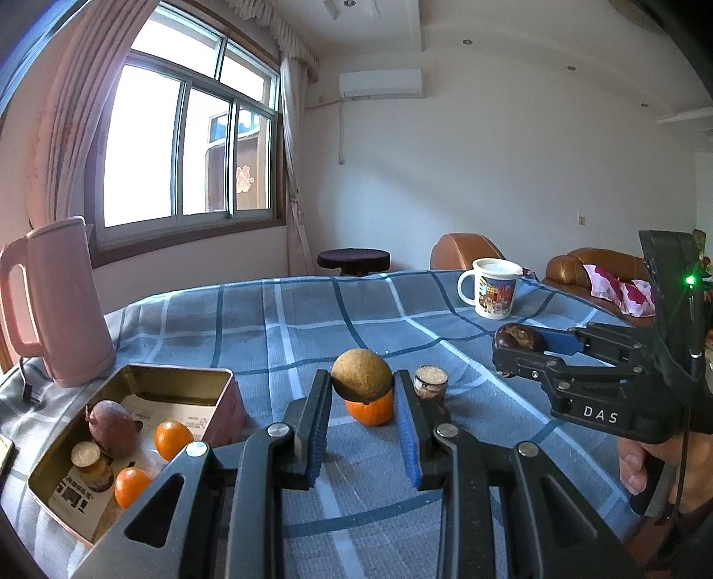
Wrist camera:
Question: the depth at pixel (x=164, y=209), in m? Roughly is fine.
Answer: 1.15 m

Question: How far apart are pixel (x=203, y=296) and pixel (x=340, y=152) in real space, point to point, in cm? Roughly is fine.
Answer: 246 cm

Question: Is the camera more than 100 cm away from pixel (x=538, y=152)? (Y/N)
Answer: Y

